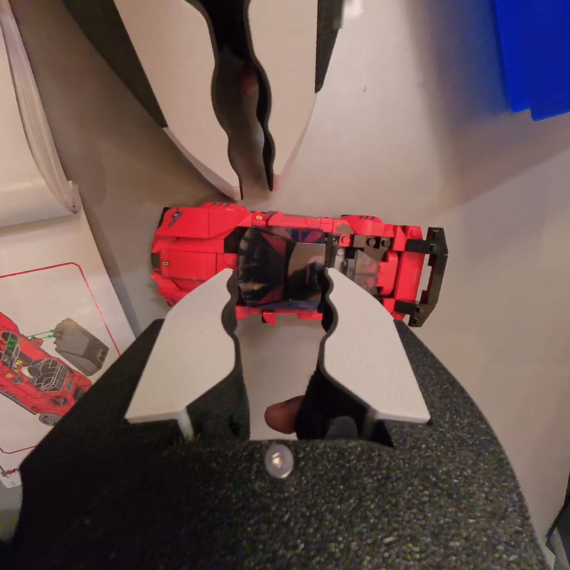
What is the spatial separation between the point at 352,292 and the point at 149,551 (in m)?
0.093

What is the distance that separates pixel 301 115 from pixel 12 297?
19.6cm

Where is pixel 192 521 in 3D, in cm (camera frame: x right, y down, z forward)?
(-1.6, 4.0, 4.1)

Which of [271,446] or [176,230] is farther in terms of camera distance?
[176,230]

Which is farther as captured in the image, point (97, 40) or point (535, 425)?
point (535, 425)

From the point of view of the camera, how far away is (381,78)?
0.533ft

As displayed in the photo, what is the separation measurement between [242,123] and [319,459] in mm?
173

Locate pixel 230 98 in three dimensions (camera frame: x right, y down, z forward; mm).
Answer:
(-33, -111, 150)

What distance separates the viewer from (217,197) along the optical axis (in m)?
0.162

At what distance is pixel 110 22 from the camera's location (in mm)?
80

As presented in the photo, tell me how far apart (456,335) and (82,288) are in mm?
292

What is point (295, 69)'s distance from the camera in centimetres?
10.5

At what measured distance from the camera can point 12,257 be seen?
0.145 m

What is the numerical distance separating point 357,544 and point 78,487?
0.053 m

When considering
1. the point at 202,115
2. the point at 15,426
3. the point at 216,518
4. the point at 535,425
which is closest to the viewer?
the point at 216,518

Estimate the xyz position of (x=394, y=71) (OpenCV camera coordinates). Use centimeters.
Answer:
(7.0, -13.7, 16.3)

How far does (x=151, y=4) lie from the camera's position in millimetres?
80

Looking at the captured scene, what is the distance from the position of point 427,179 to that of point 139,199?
197 mm

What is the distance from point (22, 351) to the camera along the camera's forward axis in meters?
0.160

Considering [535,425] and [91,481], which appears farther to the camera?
[535,425]

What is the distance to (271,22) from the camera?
0.092 metres

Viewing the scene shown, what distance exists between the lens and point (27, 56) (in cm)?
12.9

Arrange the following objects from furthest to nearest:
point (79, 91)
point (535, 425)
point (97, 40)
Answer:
point (535, 425) → point (79, 91) → point (97, 40)
